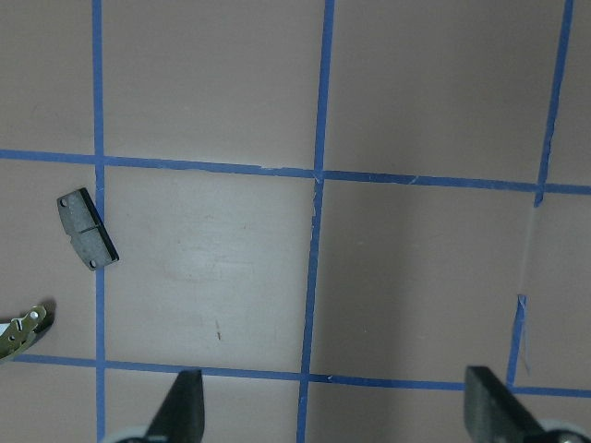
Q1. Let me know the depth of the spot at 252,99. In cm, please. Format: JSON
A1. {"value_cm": 45.6}

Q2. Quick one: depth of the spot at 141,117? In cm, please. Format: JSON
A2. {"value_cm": 46.1}

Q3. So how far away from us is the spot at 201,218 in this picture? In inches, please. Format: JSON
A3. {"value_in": 18.8}

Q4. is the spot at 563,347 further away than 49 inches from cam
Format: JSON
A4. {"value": false}

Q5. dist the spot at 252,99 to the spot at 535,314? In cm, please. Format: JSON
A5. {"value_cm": 40.0}

